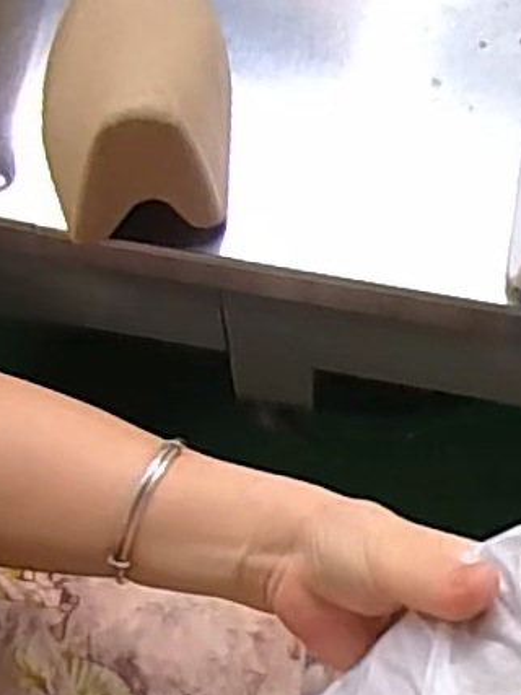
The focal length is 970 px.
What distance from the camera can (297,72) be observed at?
0.615 m

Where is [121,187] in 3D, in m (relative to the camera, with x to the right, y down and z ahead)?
(-0.073, -0.085, 0.517)

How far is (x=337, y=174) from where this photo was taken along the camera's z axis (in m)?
0.637

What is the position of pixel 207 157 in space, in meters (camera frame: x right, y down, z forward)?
(-0.028, -0.102, 0.519)

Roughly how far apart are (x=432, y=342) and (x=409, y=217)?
12.49 inches

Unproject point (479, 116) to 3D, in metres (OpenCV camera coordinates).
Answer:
(0.137, -0.145, 0.592)

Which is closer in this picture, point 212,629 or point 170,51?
point 170,51

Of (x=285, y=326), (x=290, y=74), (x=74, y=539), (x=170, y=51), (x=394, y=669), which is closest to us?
(x=394, y=669)

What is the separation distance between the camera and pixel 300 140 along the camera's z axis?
63.4 cm

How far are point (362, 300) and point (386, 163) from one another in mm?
121

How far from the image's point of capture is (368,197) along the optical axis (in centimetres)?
63.7

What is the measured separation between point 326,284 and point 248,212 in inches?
5.18

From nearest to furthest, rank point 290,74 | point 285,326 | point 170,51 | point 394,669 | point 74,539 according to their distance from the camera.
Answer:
point 394,669 < point 74,539 < point 170,51 < point 290,74 < point 285,326

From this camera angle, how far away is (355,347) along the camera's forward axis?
3.289 ft

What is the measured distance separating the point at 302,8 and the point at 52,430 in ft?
1.081

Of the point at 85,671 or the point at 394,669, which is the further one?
the point at 85,671

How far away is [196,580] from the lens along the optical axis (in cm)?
42.3

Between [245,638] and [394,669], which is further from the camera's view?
[245,638]

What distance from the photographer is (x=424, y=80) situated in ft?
1.946

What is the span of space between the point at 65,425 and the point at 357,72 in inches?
11.87

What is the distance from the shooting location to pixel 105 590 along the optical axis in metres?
0.610

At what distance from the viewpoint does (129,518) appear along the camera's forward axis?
1.396 feet

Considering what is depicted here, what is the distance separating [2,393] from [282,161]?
27.2 cm
